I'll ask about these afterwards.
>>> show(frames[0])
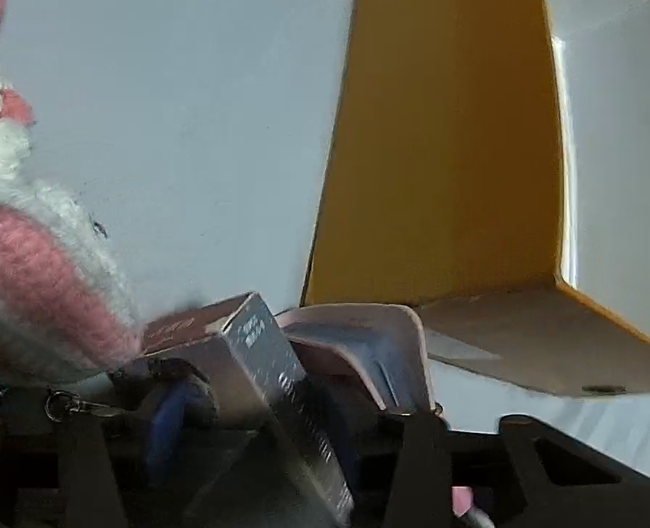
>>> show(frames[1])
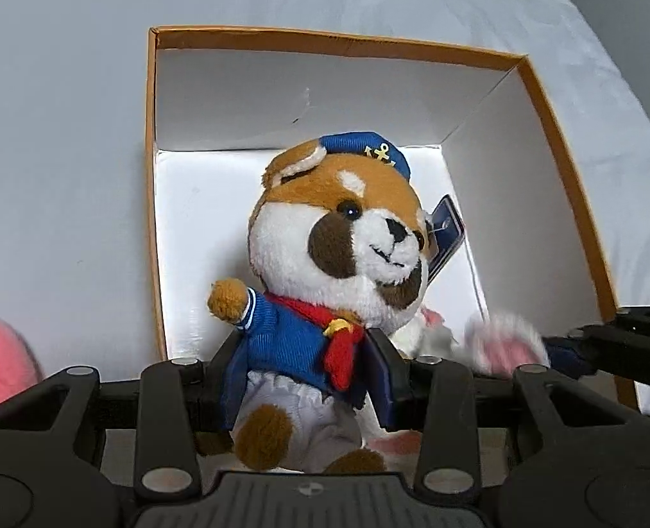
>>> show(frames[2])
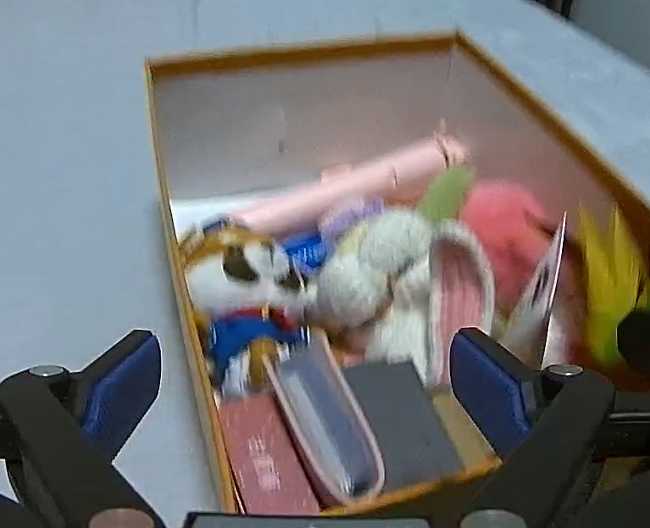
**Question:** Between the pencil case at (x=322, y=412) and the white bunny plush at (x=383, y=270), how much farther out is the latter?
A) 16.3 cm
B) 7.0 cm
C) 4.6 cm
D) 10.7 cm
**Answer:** D

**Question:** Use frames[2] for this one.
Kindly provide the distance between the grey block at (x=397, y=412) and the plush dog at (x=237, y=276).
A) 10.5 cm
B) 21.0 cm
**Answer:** A

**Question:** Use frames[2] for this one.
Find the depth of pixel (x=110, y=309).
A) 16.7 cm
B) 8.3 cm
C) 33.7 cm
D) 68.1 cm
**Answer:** C

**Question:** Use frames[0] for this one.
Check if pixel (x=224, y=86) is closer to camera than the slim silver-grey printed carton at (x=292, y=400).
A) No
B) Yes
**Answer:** A

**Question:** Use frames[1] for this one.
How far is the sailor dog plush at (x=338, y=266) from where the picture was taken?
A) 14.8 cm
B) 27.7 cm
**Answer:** A

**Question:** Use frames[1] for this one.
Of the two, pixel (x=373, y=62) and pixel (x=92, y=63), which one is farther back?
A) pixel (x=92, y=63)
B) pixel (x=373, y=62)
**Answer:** A

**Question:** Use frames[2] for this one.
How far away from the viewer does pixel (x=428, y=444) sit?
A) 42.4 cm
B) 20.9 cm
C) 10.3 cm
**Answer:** B

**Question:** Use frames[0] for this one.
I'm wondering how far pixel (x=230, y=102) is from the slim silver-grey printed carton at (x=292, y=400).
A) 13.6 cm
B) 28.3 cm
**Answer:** A

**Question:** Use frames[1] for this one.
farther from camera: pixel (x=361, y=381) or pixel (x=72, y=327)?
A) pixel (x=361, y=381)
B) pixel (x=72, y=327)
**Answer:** B

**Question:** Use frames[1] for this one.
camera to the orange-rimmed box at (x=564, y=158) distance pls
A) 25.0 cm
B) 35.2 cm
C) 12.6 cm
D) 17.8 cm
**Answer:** A

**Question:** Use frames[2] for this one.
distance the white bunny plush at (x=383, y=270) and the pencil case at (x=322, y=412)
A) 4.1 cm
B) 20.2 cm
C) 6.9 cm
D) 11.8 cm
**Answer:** D

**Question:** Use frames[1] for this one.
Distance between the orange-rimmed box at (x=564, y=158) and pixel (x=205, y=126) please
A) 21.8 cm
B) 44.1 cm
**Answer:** A

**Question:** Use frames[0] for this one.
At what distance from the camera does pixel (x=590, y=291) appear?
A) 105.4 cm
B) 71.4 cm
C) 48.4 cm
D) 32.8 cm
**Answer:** D

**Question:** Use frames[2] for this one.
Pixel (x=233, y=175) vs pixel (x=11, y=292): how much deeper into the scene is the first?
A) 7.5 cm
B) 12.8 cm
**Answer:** A

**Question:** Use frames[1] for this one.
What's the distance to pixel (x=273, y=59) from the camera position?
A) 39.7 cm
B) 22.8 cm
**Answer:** B

